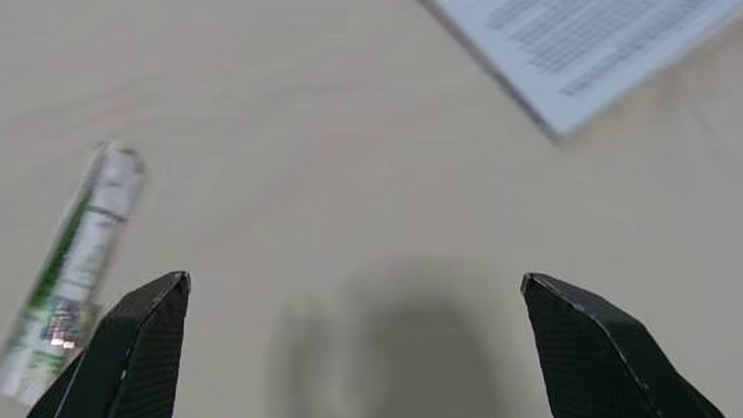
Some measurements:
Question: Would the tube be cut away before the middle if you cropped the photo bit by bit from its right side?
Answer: no

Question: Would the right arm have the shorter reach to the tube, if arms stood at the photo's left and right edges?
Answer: no

